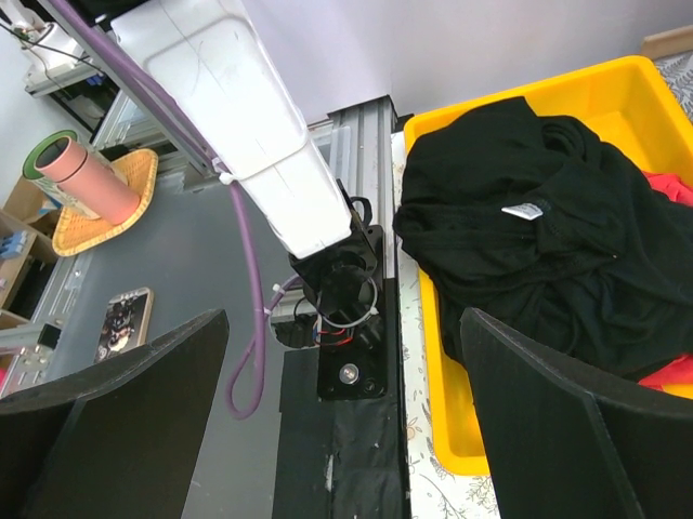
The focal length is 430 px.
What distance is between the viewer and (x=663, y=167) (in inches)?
15.57

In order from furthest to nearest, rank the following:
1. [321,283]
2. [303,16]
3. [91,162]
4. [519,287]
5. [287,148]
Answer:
[91,162], [303,16], [321,283], [519,287], [287,148]

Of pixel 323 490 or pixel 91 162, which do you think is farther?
pixel 91 162

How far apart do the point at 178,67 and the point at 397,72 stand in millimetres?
435

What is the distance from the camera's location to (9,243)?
1903 millimetres

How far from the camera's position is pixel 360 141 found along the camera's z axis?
0.60 metres

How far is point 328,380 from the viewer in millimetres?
425

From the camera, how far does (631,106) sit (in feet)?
1.43

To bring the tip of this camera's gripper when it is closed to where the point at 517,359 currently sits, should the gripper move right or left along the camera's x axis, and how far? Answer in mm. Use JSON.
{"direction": "right", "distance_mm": 42}

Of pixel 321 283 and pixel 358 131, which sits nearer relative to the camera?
pixel 321 283

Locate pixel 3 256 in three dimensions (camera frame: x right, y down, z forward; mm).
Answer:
(-1537, -34, 1882)

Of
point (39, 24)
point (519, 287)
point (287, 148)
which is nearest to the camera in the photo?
point (287, 148)

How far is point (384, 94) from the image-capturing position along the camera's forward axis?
607 millimetres

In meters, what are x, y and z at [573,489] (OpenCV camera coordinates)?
(0.041, 0.040, 0.076)

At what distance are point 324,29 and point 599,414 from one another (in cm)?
56.7

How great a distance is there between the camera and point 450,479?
1.134 ft

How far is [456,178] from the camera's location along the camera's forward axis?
0.34 m

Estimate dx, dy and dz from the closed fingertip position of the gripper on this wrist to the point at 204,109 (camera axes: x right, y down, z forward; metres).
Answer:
(-0.075, -0.102, 0.077)

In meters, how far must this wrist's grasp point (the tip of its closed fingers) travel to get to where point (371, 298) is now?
0.28

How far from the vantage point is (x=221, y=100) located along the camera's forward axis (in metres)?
0.23

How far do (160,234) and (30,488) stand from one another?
2.127 ft

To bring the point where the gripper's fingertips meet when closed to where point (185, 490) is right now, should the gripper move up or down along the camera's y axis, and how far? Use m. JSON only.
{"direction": "down", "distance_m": 0.041}

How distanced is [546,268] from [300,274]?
18.5 cm

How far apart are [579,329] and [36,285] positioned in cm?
244.8

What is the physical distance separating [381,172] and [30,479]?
0.52 metres

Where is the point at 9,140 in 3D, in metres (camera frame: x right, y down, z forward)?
(-1.631, -0.601, 2.030)

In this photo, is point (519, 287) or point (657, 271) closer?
point (657, 271)
